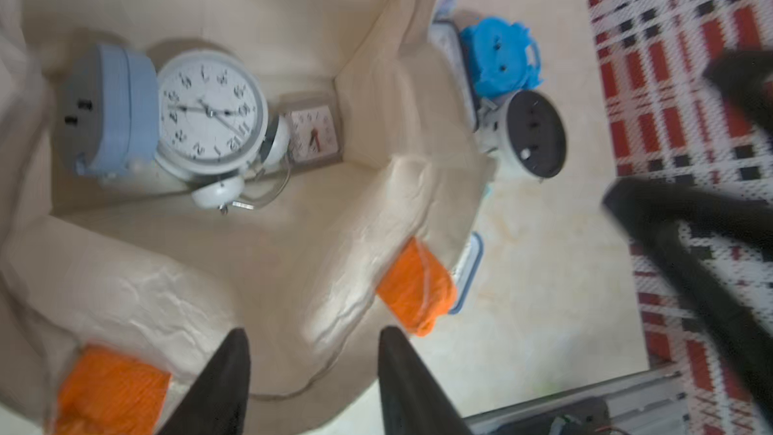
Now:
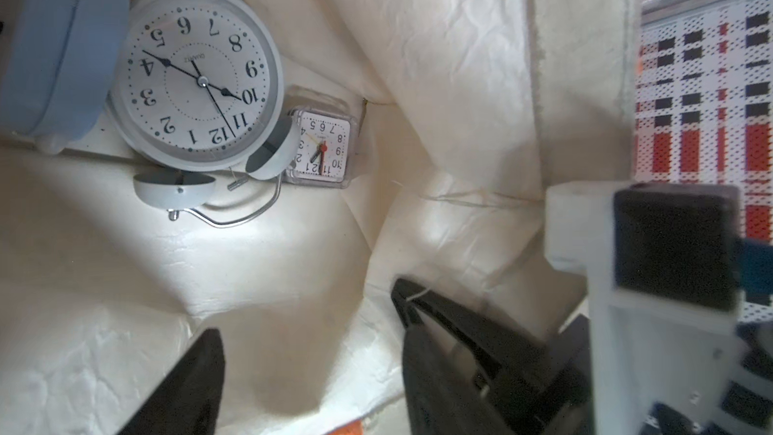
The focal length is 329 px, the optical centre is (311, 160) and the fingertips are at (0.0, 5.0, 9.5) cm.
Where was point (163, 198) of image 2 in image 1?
[211, 197]
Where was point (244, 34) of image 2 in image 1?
[225, 71]
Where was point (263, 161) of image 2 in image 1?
[268, 151]
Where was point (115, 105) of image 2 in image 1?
[163, 151]
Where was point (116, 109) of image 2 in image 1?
[164, 153]
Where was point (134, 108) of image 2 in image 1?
[175, 146]
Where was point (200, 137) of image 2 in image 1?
[222, 148]
